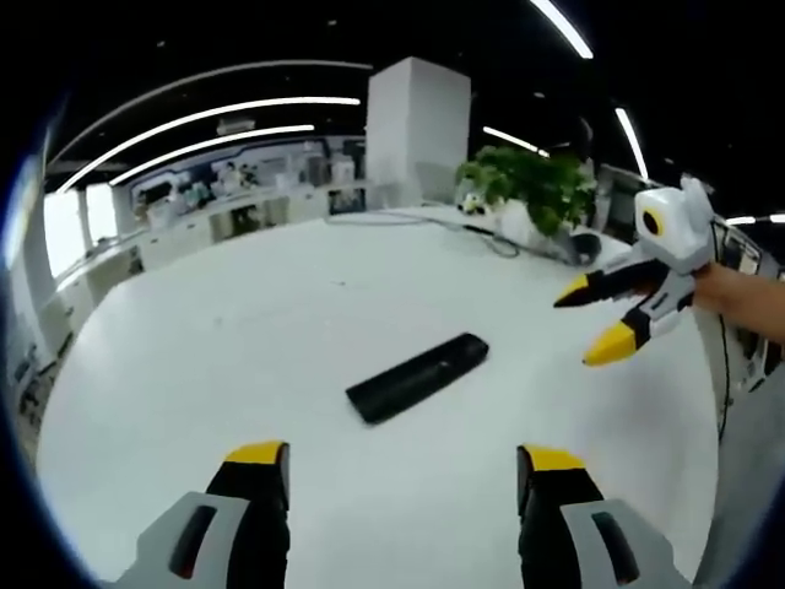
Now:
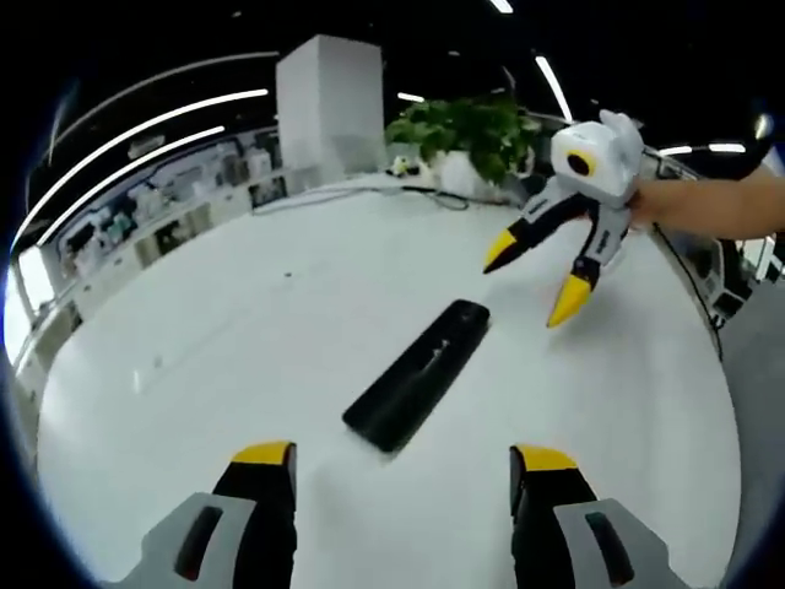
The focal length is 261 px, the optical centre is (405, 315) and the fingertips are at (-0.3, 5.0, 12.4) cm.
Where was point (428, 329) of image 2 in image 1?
[436, 348]
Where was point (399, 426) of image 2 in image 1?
[390, 407]
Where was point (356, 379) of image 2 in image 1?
[369, 370]
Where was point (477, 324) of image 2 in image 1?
[479, 354]
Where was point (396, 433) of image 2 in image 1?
[384, 411]
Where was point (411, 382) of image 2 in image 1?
[413, 380]
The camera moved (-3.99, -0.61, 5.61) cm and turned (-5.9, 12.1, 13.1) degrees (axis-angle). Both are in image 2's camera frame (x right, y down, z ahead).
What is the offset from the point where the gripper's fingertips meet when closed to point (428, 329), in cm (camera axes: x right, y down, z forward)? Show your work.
In image 1: (436, 348)
Lens distortion: small
Corrected for the turn = (436, 348) rotated by (5.9, -12.1, -13.1) degrees = (385, 319)
Shift in x = 385 − 428 = -43 px
Pixels from centre = 385 − 405 = -20 px
Depth = (focal length × move right − pixels from centre × move ahead) ÷ shift = (261 × (-3.99) − (-20) × 5.61) ÷ (-43) = (-1041.39 − (-112.2)) ÷ (-43) = -929.19 ÷ (-43) = 21.6 cm
Right of the camera = (x − centre x) × depth ÷ focal length = (428 − 405) × 21.6 ÷ 261 = 1.9 cm
Down from the camera = (y − centre y) × depth ÷ focal length = (329 − 315) × 21.6 ÷ 261 = 1.2 cm
Offset = (right, down, depth) − fingertips = (1.9, 1.2, 21.6) − (-0.3, 5.0, 12.4) = (2.2, -3.8, 9.2) cm
Between the fingers? no
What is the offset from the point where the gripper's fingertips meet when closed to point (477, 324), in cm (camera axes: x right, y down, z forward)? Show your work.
In image 1: (479, 354)
Lens distortion: small
Corrected for the turn = (479, 354) rotated by (5.9, -12.1, -13.1) degrees = (426, 315)
Shift in x = 426 − 477 = -51 px
Pixels from centre = 426 − 405 = 21 px
Depth = (focal length × move right − pixels from centre × move ahead) ÷ shift = (261 × (-3.99) − 21 × 5.61) ÷ (-51) = (-1041.39 − 117.81) ÷ (-51) = -1159.2 ÷ (-51) = 22.7 cm
Right of the camera ≈ 6.5 cm
Down from the camera ≈ 0.8 cm
Offset = (right, down, depth) − fingertips = (6.5, 0.8, 22.7) − (-0.3, 5.0, 12.4) = (6.8, -4.2, 10.3) cm
Between the fingers? no
